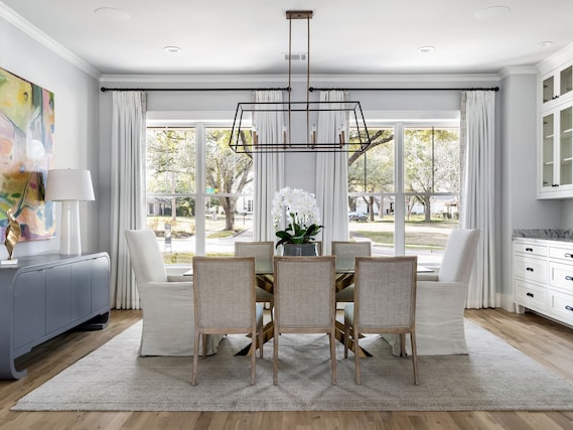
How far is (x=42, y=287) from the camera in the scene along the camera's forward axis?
11.3 feet

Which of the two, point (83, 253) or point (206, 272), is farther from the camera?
point (83, 253)

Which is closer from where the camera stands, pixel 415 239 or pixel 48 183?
pixel 48 183

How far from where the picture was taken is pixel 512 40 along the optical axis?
437cm

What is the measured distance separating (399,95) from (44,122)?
3.91 m

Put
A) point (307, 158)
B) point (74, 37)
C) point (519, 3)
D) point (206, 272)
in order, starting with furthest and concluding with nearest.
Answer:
point (307, 158)
point (74, 37)
point (519, 3)
point (206, 272)

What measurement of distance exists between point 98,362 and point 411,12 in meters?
3.75

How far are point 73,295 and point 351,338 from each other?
2378 mm

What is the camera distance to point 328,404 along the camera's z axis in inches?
104

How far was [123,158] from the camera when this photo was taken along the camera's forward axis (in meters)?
5.51

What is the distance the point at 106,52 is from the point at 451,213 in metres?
4.39

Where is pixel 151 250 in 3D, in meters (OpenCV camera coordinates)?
(-1.12, 0.29, 3.80)

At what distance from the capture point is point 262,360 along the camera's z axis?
348cm

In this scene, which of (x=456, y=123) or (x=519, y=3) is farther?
(x=456, y=123)

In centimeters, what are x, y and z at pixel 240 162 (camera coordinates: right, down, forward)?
(-58, -66, 574)

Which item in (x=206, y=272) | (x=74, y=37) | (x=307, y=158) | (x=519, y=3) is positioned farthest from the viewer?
(x=307, y=158)

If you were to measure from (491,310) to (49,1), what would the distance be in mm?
5346

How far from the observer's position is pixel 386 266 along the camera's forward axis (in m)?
2.96

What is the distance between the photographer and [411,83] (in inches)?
217

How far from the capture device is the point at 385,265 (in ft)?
9.70

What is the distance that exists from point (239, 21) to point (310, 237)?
1992mm

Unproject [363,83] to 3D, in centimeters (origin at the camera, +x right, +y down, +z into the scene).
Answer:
(94, -162, 554)

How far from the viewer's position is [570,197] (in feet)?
15.4
